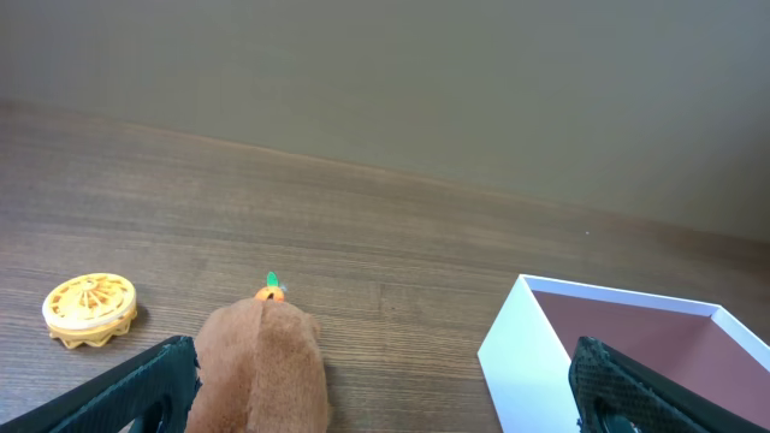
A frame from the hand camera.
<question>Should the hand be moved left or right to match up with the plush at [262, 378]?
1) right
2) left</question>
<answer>2)</answer>
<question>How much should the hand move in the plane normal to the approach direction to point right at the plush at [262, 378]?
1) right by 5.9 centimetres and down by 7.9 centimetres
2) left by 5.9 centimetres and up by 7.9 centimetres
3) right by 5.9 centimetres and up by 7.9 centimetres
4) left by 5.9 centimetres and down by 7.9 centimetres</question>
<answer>4)</answer>
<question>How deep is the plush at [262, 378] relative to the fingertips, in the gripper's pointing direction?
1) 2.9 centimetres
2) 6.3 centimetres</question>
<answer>2)</answer>
